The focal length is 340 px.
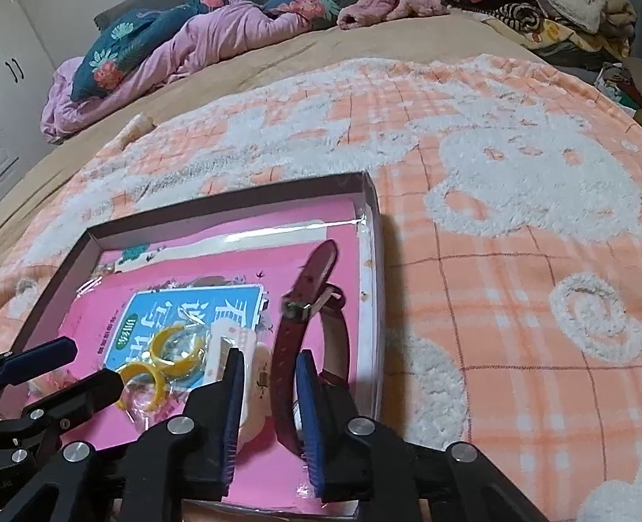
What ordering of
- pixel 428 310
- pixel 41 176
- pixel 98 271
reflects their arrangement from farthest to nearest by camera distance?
pixel 41 176 > pixel 98 271 > pixel 428 310

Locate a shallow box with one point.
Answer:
(376, 266)

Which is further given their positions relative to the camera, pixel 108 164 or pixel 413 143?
pixel 108 164

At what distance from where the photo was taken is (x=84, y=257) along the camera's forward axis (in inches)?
11.98

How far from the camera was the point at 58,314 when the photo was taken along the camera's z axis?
0.858 ft

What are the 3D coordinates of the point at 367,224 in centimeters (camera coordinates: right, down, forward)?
(3.6, -2.8, 26.1)

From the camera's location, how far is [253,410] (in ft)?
0.498

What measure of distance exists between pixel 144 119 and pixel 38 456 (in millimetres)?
771

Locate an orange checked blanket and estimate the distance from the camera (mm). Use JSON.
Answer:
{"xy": [523, 255], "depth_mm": 205}

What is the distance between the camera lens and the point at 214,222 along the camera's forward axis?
29.7 cm

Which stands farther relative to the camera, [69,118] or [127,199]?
[69,118]

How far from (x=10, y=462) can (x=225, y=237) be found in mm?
243

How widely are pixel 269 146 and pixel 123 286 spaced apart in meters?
0.244

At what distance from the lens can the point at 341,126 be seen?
16.26 inches

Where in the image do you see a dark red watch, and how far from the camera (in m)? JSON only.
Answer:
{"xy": [303, 322], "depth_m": 0.121}

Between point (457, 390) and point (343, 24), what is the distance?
1.284 metres

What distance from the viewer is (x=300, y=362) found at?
0.110m

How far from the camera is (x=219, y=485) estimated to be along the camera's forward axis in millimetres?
59

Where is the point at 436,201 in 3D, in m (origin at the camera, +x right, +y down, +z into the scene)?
(0.095, -0.049, 0.266)

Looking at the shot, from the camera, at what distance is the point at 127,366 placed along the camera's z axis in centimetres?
18.9
